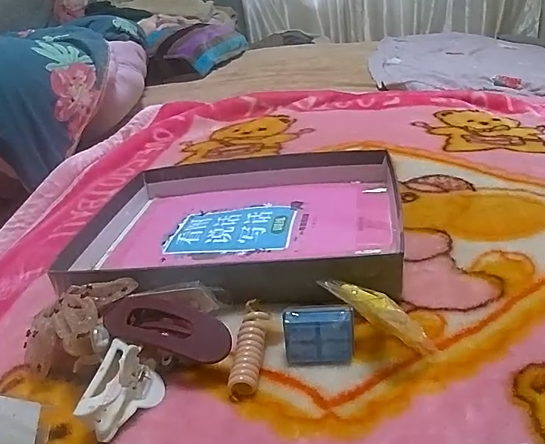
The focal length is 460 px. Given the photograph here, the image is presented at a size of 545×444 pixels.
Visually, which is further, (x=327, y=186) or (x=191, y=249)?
(x=327, y=186)

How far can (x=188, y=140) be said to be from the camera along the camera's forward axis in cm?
78.1

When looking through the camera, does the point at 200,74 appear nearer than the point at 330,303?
No

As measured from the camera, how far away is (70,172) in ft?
2.241

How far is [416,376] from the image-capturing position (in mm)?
256

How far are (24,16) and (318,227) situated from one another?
2027 millimetres

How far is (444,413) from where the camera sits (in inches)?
8.97

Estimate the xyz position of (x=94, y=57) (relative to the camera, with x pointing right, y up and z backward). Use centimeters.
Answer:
(-33.0, 31.9, -78.4)

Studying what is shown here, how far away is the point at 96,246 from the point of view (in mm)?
460

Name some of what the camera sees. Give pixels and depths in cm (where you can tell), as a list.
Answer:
- purple cloth [513,68]
- sheer beige scrunchie [68,329]: 28.3 cm
- small blue box [318,336]: 27.6 cm
- shallow grey box [396,204]: 40.9 cm
- clear packet [4,423]
- beige coil hair tie [249,355]

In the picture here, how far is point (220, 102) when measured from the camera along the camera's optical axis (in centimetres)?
85.8

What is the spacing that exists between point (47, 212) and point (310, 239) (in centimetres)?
41.5

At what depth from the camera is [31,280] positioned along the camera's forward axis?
1.512 feet

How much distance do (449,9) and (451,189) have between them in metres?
2.594

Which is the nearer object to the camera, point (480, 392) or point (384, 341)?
point (480, 392)

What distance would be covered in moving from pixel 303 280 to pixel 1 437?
24.1cm

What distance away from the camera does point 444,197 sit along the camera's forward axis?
471mm

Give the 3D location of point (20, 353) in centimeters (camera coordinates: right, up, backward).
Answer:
(-21.6, -10.0, -33.9)
